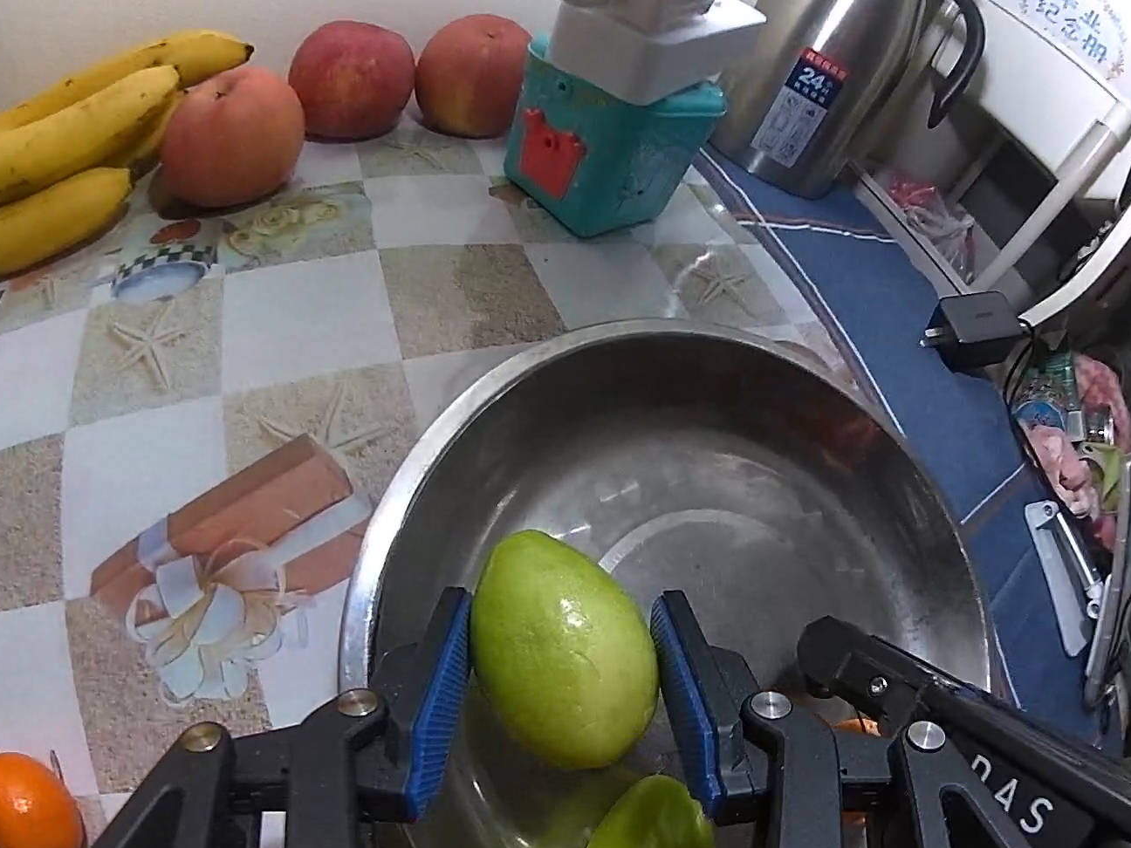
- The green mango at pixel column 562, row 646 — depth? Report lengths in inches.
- 4 inches.
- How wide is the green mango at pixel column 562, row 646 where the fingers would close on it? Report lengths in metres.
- I'd put it at 0.04 metres.
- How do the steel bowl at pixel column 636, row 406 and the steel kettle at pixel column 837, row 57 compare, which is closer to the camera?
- Going with the steel bowl.
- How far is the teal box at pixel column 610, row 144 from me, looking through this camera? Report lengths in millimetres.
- Roughly 199 millimetres from the viewpoint.
